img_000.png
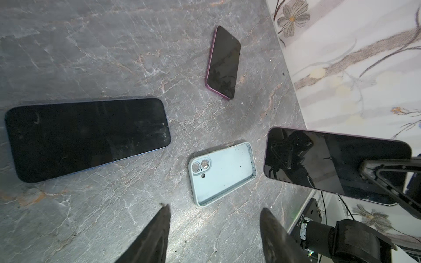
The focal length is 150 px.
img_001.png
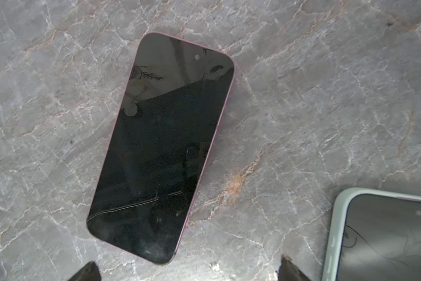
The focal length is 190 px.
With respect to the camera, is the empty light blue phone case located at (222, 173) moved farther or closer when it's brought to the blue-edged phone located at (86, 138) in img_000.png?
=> closer
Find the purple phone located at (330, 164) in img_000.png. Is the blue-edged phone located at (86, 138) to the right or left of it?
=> left
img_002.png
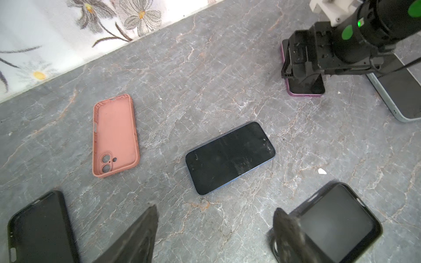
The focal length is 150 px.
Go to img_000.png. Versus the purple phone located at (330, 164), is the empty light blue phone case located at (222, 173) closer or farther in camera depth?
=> farther
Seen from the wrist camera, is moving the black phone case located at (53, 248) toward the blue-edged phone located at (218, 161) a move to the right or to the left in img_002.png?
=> right
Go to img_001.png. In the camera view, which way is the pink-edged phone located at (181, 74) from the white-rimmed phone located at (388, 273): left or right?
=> left
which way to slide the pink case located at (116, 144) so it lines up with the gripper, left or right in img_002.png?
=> right
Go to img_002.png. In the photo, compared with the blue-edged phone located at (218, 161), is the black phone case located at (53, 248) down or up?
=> down
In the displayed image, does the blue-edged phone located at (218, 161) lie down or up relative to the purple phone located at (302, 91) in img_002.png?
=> down
